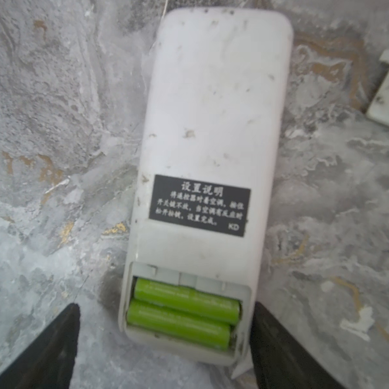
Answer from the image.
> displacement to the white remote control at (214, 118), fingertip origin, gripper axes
0.8 inches right; 2.9 inches up; 1.0 inches forward
